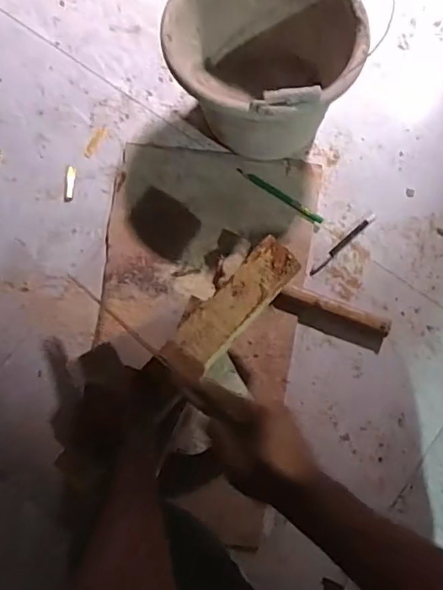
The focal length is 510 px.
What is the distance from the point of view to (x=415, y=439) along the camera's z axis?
741mm

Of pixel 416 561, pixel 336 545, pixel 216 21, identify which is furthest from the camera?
pixel 216 21

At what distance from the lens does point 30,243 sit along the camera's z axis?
877mm

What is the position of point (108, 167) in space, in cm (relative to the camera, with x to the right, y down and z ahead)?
(-18.9, -21.7, 89.7)

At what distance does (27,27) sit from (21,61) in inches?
2.81

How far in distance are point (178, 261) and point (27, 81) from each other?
0.434 meters

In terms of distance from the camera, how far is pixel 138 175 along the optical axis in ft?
2.861

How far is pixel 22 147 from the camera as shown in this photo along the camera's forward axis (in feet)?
2.977

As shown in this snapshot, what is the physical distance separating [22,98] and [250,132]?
0.412 m

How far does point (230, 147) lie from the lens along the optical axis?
0.853 m

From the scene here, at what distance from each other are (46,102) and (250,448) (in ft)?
2.408

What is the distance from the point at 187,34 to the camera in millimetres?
770

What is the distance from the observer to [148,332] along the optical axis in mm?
698

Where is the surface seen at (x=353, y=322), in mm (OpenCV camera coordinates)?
(207, 43, 772)

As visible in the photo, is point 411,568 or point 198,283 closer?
point 411,568

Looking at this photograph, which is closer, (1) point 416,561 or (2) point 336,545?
(1) point 416,561

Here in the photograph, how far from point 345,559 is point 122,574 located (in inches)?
7.69

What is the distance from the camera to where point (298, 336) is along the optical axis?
0.787 meters

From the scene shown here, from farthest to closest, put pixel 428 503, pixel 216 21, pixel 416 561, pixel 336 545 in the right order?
pixel 216 21
pixel 428 503
pixel 336 545
pixel 416 561

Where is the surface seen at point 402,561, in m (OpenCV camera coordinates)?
(0.152, 0.224, 0.407)

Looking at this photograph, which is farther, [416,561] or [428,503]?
[428,503]

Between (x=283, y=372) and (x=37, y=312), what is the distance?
407mm

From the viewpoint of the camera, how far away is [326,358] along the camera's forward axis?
0.776m
